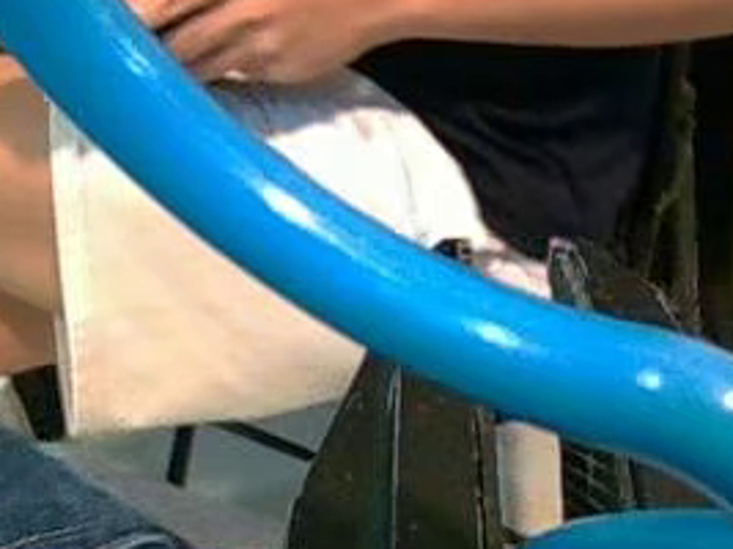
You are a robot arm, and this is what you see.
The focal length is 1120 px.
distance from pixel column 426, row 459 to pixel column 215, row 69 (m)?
approx. 0.524 meters
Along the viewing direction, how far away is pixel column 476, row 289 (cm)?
approx. 5.5 centimeters
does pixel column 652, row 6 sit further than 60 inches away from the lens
no
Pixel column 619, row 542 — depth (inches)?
approx. 2.6 inches
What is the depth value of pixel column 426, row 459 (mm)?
approx. 74 millimeters
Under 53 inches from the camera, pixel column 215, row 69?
yes
